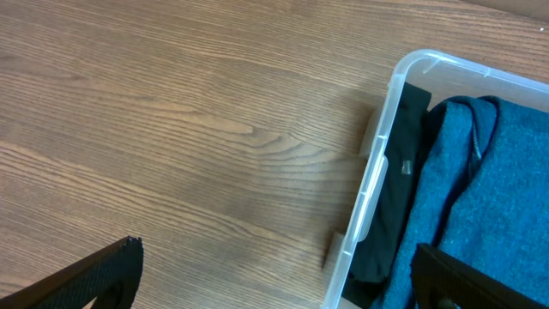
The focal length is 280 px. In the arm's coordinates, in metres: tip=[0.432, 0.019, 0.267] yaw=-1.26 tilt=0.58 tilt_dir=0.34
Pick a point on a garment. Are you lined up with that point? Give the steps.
Garment: at (479, 214)
Where the gripper would land: (278, 206)
Gap right in the image ≈ 0.169 m
Gap up in the image ≈ 0.002 m
Image right, in the arm's axes = (cos(yaw), sin(yaw)) = (cos(-1.26), sin(-1.26)) = (0.306, -0.952)
Image up, in the arm's axes = (-sin(yaw), cos(yaw)) = (0.952, 0.306)
Move = gap right × image right + gap up × image up = 0.169 × (0.306, -0.952) + 0.002 × (0.952, 0.306) = (0.054, -0.160) m
New position = tip + move = (0.432, 0.019) + (0.054, -0.160) = (0.486, -0.141) m
Length of the move = √(0.054² + (-0.160)²) = 0.169 m
Lined up (within 0.02 m)? 0.169 ≥ 0.02, so no
